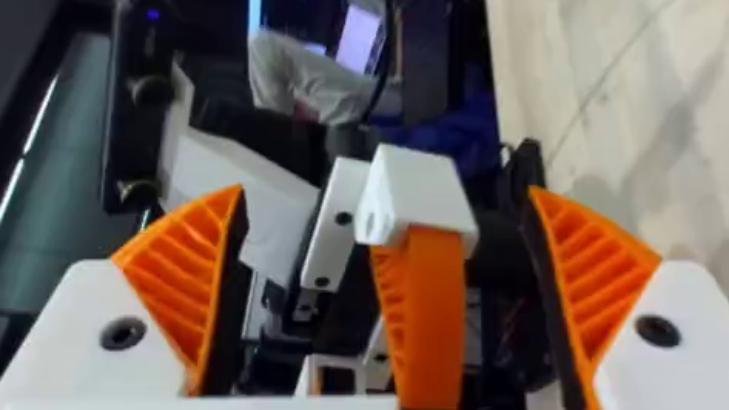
Input: What's the camera's distance to the point at column 82, row 241, in millimetres? Return JSON.
Output: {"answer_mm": 3496}
Input: What's the camera's distance to the point at column 611, row 255, in millimetres? Return JSON.
Output: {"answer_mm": 141}
Input: What's the camera's distance to the point at column 174, row 30, in millimetres? Return JSON.
Output: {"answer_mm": 284}
Input: What's the camera's distance to the point at column 472, row 65, in millimetres? Return JSON.
Output: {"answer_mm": 832}
Input: What's the camera's distance to the point at column 421, row 342, in millimetres? Return JSON.
Output: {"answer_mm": 175}
Input: What's the camera's distance to the point at column 416, row 204, in millimetres? Return JSON.
Output: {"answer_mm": 191}
